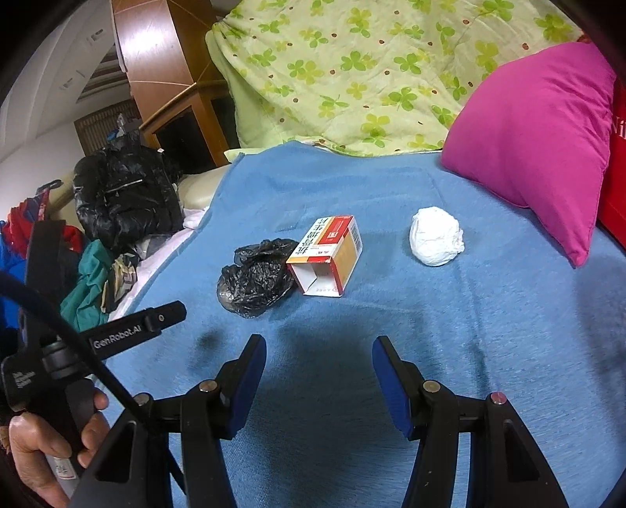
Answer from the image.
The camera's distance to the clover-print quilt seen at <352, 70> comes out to 0.623 m.
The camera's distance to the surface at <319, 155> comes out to 0.564 m.
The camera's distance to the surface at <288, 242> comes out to 0.269 m.
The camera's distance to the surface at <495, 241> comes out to 0.219 m.
